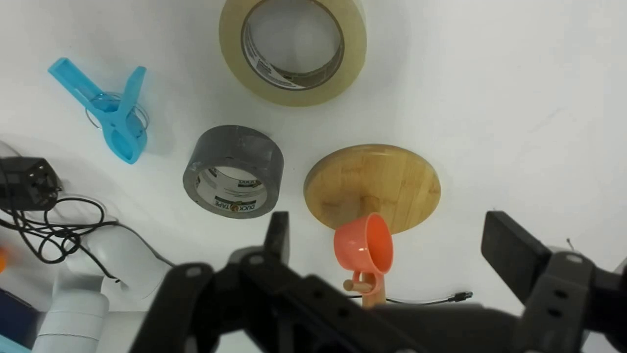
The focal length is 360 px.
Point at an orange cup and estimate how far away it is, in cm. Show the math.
Position in the image: (362, 239)
Edge pixels: (353, 221), (380, 286)
Apparent size = √((380 − 353)² + (286 − 221)²) = 70 px
Real size ≈ 6.6 cm
Depth = focal length × real size ÷ apparent size = 360 × 6.6 ÷ 70 = 33.9 cm
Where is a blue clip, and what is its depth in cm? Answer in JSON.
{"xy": [111, 111], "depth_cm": 35.2}
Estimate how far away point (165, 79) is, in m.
0.344
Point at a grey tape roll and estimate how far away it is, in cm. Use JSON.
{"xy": [247, 192], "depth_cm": 42.5}
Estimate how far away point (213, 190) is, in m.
0.414
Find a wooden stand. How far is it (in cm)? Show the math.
Position in the image: (371, 178)
Edge pixels: (305, 183), (440, 193)
Apparent size = √((440 − 305)² + (193 − 183)²) = 135 px
Real size ≈ 15.3 cm
Depth = focal length × real size ÷ apparent size = 360 × 15.3 ÷ 135 = 40.8 cm
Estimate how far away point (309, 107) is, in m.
0.355
